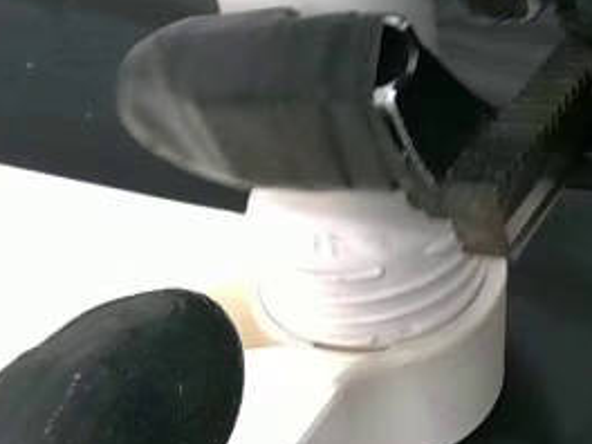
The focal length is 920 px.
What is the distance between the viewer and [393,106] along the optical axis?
0.373ft

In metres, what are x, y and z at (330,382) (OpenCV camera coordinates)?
(0.007, 0.032, 0.181)

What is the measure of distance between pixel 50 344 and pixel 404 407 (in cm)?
11.8

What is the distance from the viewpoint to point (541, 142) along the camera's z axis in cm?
11.7

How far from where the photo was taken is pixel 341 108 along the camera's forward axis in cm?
11.8

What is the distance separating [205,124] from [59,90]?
21.7cm

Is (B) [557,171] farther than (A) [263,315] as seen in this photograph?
No

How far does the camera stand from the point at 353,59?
11.7 cm

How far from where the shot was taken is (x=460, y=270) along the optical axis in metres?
0.181

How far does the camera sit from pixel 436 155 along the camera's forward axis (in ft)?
0.393

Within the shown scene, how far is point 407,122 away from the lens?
115 millimetres

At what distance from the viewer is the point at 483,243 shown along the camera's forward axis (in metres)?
0.116

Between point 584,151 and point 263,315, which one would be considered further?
point 263,315

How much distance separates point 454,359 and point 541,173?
0.077 meters

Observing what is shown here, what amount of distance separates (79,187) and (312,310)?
3.02 inches

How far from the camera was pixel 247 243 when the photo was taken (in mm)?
196

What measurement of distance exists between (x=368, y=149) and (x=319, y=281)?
0.209ft

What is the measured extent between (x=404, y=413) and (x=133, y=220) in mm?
79

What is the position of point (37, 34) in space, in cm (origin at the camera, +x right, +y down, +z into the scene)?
(-10.0, -7.3, 37.9)

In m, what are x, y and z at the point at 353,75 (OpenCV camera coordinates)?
(0.007, -0.018, 0.116)
